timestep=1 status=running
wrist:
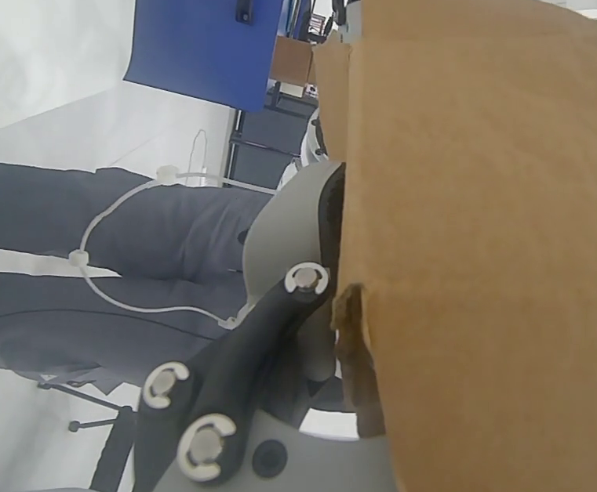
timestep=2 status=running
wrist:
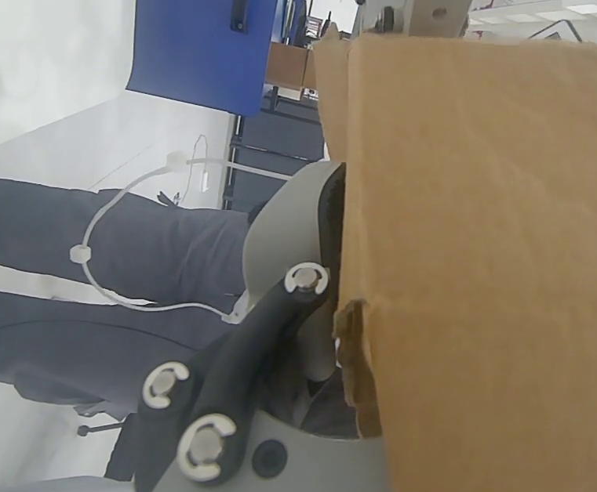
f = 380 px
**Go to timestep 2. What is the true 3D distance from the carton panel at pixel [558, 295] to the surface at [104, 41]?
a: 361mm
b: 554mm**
b

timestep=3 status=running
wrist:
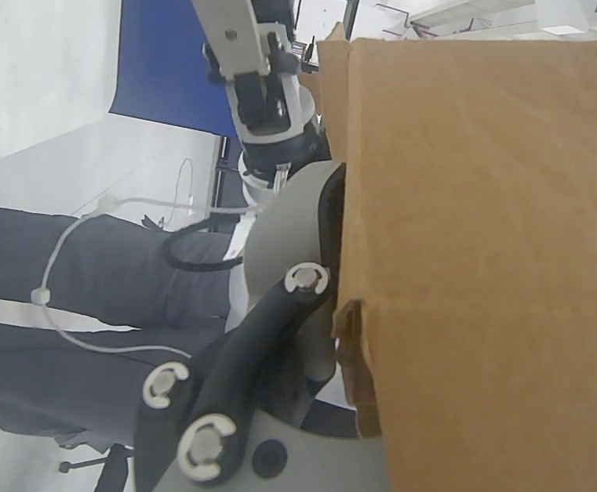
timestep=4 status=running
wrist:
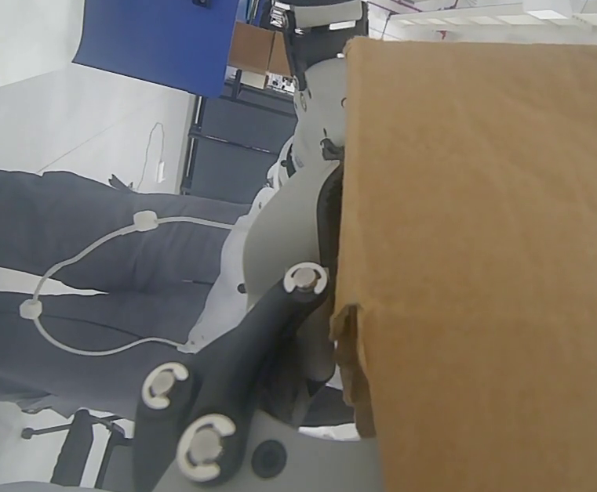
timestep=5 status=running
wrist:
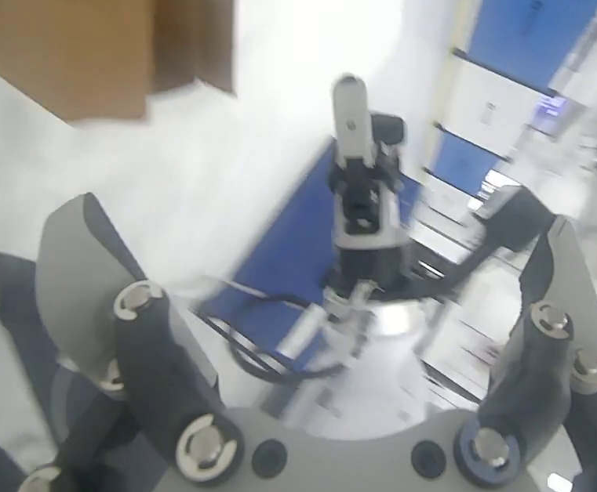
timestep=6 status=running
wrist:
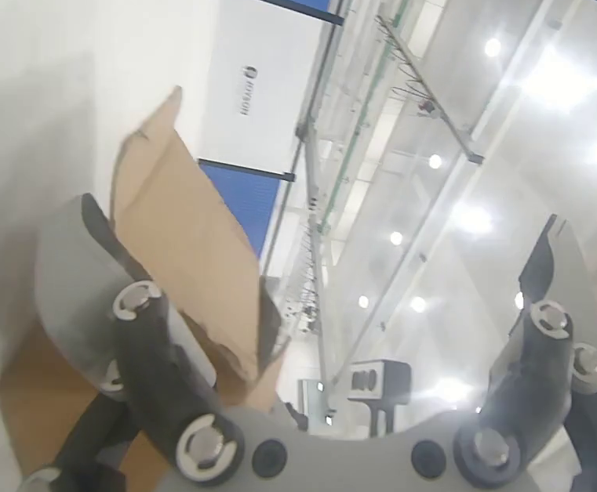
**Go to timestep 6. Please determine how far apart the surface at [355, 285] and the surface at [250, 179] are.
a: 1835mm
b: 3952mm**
b

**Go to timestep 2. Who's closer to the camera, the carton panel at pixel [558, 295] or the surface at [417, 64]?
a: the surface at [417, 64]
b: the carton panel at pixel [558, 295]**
b

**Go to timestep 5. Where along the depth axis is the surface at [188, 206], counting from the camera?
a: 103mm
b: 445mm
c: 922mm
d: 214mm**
b

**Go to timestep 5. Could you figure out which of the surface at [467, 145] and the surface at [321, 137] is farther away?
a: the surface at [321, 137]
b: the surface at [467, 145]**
b

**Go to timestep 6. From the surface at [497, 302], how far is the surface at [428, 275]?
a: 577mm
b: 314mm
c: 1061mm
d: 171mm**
c

